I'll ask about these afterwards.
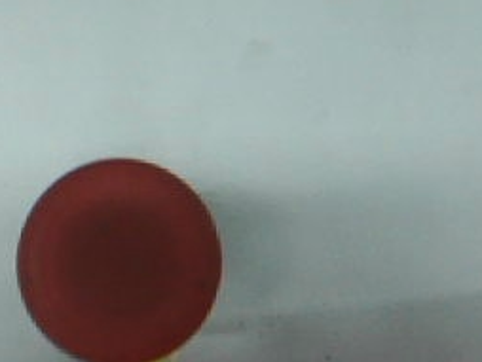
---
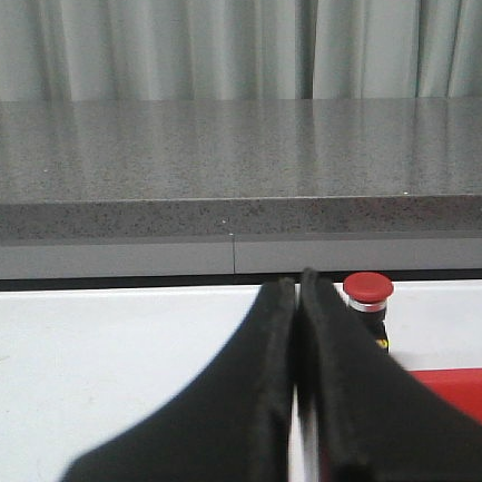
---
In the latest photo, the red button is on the right.
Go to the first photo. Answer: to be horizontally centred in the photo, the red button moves right.
